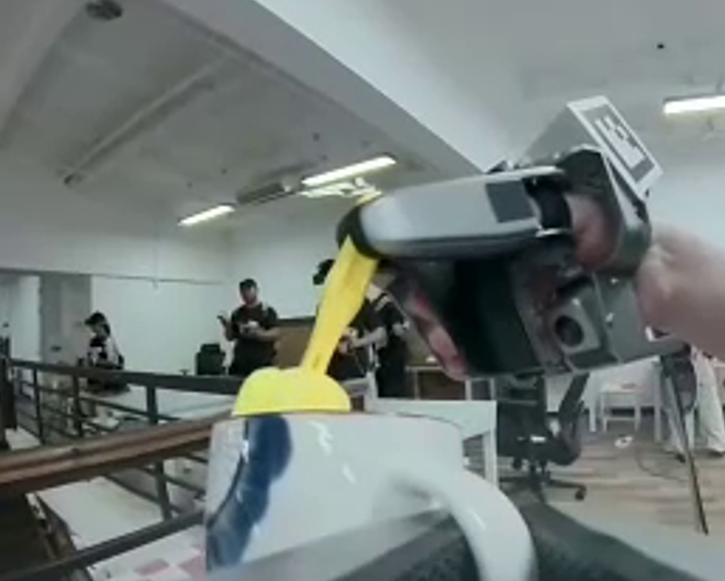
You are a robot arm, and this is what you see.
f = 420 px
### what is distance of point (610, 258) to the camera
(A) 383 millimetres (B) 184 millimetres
(B)

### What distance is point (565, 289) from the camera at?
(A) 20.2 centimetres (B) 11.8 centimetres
(A)

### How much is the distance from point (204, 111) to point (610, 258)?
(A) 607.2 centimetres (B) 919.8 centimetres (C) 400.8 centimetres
(C)

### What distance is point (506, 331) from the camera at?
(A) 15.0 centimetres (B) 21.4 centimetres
(B)

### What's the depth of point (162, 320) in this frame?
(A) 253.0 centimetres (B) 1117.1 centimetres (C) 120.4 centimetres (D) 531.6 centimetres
(D)

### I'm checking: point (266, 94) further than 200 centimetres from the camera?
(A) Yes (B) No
(A)

